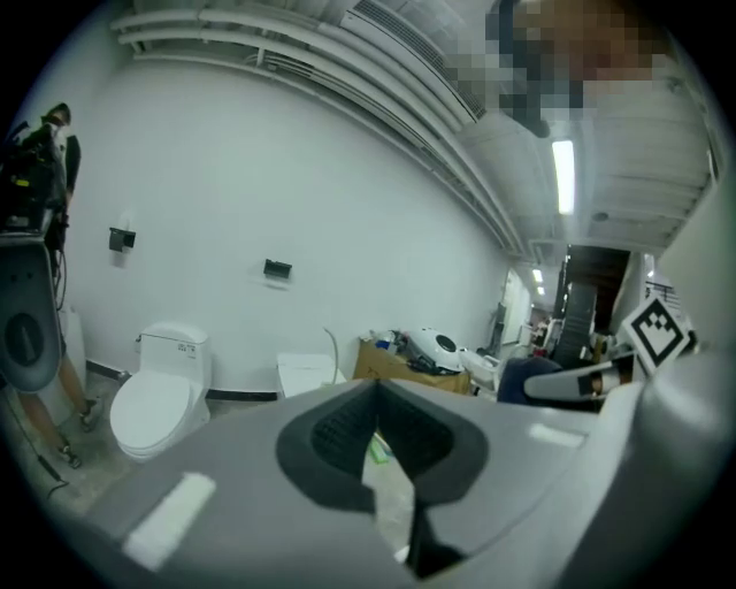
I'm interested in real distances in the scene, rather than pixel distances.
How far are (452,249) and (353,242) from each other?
147.2 cm

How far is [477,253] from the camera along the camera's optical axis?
8.609 feet

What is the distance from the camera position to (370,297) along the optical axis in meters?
1.577

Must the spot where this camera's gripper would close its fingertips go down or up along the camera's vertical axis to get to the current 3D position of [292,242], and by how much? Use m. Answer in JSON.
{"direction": "up", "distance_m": 0.436}

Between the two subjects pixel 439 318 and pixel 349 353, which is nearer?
pixel 349 353

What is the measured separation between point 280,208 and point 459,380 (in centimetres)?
174.8

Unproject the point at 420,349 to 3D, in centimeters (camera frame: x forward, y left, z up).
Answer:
(123.2, -35.4, -40.2)

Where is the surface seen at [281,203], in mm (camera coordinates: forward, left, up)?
(1048, 644, 651)

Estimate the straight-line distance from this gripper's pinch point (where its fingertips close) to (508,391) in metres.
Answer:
0.180

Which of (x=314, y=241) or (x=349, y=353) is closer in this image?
(x=314, y=241)

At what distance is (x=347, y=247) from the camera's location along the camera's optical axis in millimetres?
1380

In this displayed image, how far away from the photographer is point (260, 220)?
999 millimetres

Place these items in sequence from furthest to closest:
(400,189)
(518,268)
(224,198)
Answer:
(518,268) > (400,189) > (224,198)

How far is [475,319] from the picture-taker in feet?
9.626

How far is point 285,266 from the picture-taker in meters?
1.075

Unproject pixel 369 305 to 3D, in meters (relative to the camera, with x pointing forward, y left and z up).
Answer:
(1.584, 0.028, -0.094)

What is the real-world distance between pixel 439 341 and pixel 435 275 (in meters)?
1.032

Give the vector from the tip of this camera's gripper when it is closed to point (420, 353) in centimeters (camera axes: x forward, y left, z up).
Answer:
(111.0, -34.4, -38.1)

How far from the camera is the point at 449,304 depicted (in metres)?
2.310

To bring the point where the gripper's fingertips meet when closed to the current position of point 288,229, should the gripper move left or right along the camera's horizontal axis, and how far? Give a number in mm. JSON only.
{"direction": "left", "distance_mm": 609}

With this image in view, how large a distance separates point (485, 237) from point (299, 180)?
3071 mm

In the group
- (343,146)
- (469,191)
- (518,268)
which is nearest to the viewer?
(343,146)

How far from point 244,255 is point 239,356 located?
727 millimetres

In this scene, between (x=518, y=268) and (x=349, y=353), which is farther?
(x=518, y=268)

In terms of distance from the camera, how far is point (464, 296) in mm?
2528

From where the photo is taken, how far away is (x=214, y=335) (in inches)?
36.95

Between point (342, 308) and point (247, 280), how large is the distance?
29.82 inches
